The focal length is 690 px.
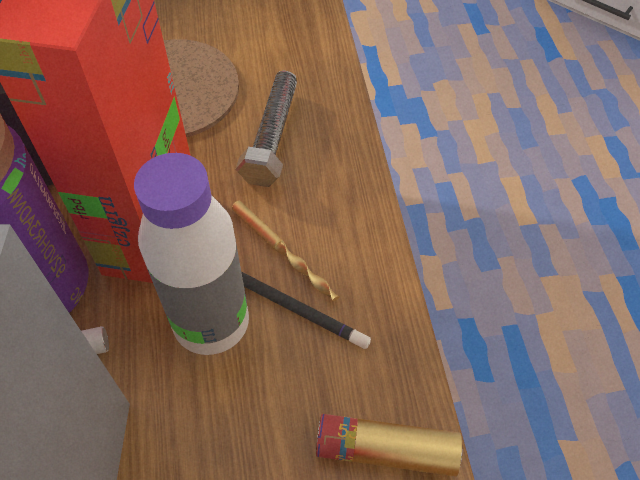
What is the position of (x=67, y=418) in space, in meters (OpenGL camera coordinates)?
(-0.101, -0.071, -0.274)

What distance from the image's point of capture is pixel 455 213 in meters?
1.192

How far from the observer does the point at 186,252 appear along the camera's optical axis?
11.66 inches

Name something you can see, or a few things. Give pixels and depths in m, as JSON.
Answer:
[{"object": "bottle", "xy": [191, 254], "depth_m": 0.298}, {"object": "pen", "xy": [306, 311], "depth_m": 0.386}]

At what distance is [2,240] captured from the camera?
217 millimetres

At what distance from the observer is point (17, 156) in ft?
1.018

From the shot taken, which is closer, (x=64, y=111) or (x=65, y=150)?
(x=64, y=111)

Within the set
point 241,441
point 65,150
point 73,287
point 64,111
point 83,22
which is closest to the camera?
point 83,22

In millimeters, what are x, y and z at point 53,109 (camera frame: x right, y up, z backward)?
(-110, 54, -283)

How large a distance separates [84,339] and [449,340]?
83.5 cm

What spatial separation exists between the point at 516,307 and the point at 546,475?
0.261 meters

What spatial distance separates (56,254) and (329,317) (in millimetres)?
148

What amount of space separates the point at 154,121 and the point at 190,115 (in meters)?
0.126

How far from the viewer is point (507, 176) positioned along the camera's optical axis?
1.237 m

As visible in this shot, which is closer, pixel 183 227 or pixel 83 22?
pixel 83 22

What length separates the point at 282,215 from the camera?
0.429 metres

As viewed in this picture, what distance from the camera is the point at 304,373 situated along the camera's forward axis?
0.373 meters

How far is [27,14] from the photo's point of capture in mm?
261
